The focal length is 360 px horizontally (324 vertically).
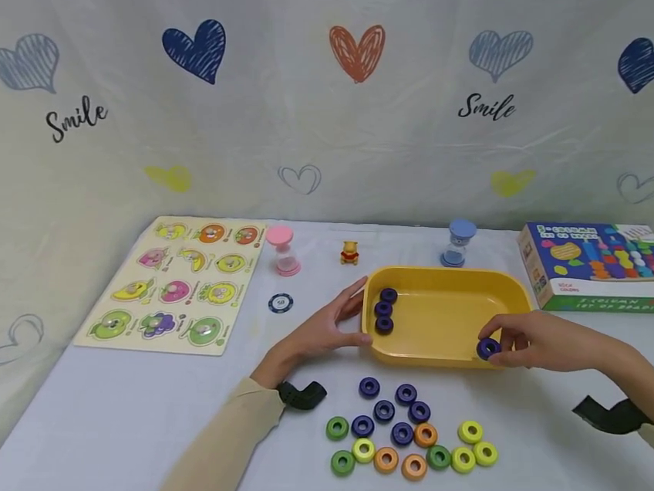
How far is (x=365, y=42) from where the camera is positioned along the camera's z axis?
18.72 inches

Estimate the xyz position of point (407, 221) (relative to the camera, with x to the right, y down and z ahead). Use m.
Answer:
(0.164, -0.054, 0.722)

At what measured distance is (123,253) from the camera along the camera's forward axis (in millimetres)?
711

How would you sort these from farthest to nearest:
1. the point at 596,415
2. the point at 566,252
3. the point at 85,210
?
1. the point at 85,210
2. the point at 566,252
3. the point at 596,415

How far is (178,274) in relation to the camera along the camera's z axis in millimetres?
658

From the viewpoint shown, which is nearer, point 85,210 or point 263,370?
point 263,370

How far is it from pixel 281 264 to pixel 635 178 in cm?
64.6

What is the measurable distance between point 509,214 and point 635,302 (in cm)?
27.3

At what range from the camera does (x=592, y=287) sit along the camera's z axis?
51.0 cm

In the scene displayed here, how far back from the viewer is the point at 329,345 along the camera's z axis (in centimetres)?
48.1

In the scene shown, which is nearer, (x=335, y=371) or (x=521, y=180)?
(x=335, y=371)

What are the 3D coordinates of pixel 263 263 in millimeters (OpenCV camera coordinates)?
(-111, 36, 663)

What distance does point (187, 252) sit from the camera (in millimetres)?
694

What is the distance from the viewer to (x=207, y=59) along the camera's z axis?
1.712 feet

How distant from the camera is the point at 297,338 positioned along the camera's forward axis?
1.644 feet

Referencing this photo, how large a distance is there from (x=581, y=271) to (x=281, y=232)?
48.1 cm

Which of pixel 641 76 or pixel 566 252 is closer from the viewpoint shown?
pixel 641 76

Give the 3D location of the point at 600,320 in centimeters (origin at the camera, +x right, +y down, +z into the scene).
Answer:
(45.6, 14.0, 55.4)

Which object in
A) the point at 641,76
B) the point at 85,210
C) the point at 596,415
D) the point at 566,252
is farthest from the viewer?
the point at 85,210

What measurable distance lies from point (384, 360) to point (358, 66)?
459 mm

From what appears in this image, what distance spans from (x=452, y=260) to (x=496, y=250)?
0.311ft

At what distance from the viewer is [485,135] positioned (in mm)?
568

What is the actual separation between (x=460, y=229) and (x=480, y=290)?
112 mm
